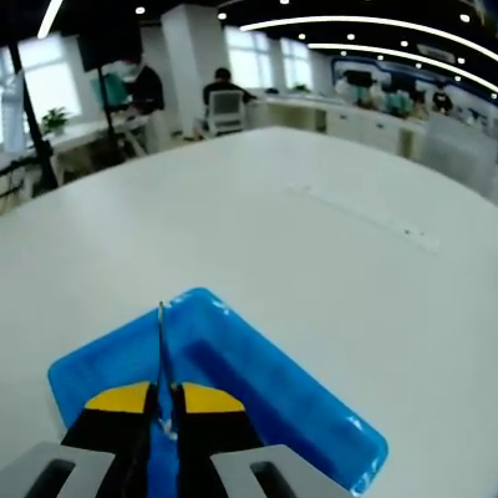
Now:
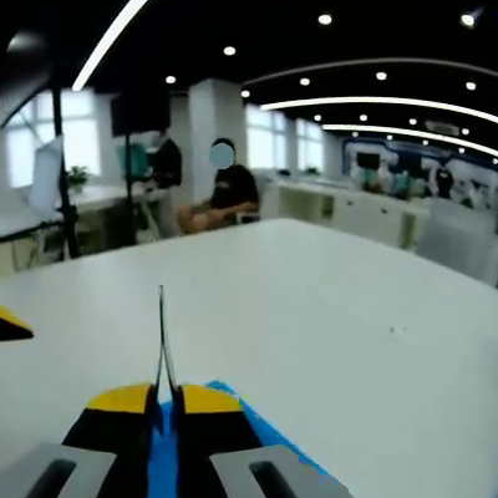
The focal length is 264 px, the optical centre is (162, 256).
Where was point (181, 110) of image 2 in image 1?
[155, 38]
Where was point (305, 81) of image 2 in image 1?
[285, 0]
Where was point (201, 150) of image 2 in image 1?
[181, 75]
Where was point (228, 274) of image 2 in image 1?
[217, 180]
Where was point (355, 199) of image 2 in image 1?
[349, 114]
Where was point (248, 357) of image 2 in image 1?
[247, 265]
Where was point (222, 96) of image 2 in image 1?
[197, 20]
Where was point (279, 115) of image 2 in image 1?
[261, 35]
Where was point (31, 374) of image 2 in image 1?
[4, 318]
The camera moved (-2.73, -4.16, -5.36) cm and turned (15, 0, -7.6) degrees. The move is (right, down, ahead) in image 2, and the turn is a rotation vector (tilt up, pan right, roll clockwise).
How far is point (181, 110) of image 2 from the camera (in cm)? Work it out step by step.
Match in image 1: (155, 38)
Lens distortion: too large to triangulate
Depth by eye ≈ 426.6 cm
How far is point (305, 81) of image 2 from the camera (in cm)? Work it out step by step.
Match in image 1: (285, 0)
Lens distortion: too large to triangulate
Depth by eye ≈ 318.2 cm
